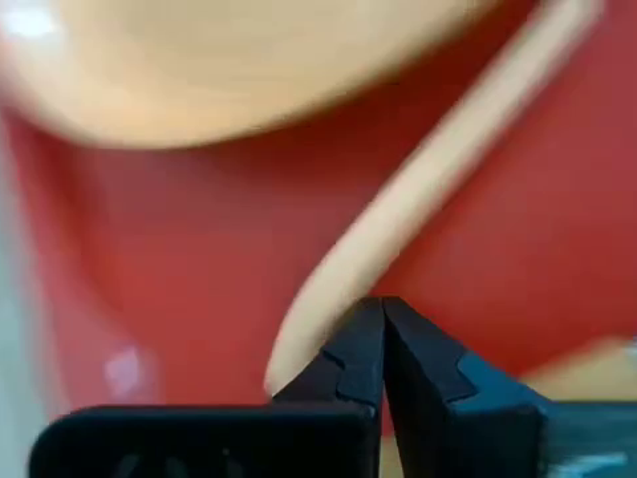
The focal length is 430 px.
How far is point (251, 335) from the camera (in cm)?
13.5
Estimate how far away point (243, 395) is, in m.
0.133
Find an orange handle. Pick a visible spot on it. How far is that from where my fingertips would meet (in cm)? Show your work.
Where the fingertips would meet: at (385, 314), depth: about 10.9 cm
Orange handle: at (429, 187), depth: about 11.1 cm
Forward = object depth - fingertip depth = 11.1 - 10.9 = 0.2 cm
Right of the fingertips: about 1.1 cm
Down from the fingertips: about -3.2 cm
Total distance = sqrt(forward^2 + right^2 + down^2) = sqrt(0.2^2 + 1.1^2 + (-3.2)^2) = 3.4 cm
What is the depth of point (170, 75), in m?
0.141
